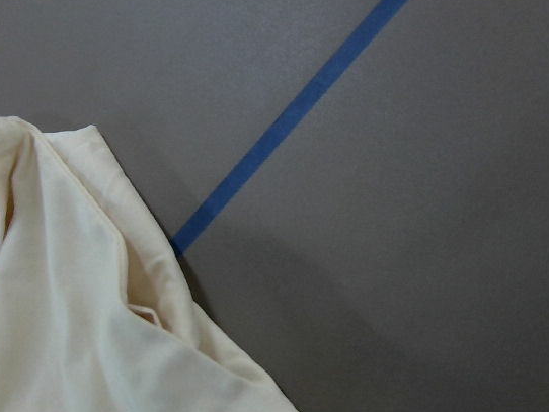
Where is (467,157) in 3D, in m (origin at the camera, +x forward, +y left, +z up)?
(0.194, -0.080, 0.020)

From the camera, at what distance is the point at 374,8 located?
8.69 inches

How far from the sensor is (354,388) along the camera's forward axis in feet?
0.62

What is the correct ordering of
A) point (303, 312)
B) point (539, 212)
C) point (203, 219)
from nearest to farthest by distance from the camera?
point (539, 212), point (303, 312), point (203, 219)

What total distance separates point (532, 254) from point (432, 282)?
0.04 m

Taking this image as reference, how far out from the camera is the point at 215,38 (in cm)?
24.8

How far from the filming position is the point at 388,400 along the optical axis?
0.608ft

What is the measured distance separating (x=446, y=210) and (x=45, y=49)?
25.1 cm

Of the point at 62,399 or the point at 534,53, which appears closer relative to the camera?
the point at 534,53

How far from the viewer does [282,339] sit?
204 millimetres

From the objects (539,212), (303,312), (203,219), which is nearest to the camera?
(539,212)

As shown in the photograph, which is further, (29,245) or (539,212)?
(29,245)

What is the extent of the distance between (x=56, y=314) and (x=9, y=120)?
104 mm

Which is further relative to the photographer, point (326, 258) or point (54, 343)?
point (54, 343)

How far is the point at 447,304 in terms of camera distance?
18.5 centimetres

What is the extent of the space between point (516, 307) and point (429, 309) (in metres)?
0.03

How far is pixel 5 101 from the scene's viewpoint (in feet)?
0.95

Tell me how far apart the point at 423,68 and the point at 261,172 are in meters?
0.09

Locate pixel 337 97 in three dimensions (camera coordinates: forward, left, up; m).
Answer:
(0.218, -0.029, 0.050)

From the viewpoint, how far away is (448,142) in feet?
0.65

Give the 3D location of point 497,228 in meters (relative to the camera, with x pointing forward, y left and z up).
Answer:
(0.184, -0.089, -0.009)

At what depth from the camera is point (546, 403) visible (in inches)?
6.60

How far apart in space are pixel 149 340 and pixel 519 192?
16.3cm
